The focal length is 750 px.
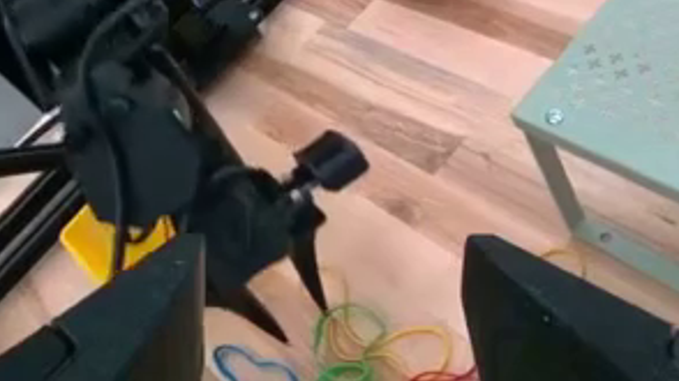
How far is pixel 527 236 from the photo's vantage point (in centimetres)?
52.9

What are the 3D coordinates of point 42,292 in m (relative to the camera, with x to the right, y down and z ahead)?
(-0.281, 0.096, 0.691)

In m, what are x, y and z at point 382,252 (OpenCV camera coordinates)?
(0.030, 0.045, 0.568)

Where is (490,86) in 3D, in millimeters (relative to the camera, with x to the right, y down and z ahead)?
(119, -84, 610)

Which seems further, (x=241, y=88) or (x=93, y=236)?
(x=241, y=88)

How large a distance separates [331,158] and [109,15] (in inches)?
6.14

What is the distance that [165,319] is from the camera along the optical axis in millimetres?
81

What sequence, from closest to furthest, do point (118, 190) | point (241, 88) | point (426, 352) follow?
point (118, 190)
point (426, 352)
point (241, 88)

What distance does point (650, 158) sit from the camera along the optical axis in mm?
371

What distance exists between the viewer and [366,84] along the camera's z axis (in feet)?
2.188

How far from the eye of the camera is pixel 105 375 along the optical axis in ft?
0.214

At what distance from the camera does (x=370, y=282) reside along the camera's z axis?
1.831 ft

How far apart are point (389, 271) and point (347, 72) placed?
0.210 meters

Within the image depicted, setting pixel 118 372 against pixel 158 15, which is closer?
pixel 118 372

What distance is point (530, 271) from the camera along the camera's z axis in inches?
3.69

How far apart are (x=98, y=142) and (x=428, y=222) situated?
284mm

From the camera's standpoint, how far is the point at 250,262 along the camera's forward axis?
412 mm

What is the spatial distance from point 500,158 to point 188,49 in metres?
0.345

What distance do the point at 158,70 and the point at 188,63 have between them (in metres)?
0.353

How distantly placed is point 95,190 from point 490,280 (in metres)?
0.298

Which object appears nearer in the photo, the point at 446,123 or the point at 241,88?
the point at 446,123

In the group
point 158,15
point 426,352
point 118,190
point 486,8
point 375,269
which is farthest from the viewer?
point 486,8

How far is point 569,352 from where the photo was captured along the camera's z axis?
0.258 feet
